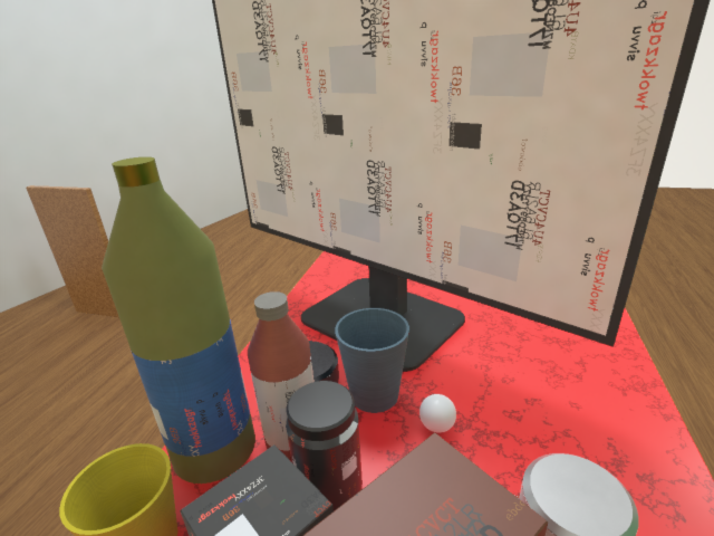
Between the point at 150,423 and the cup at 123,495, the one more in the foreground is the cup at 123,495.
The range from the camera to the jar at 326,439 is 343 mm.
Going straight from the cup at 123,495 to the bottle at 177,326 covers 171 mm.
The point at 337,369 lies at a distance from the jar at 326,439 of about 191 mm.
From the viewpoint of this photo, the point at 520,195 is 445 mm away.
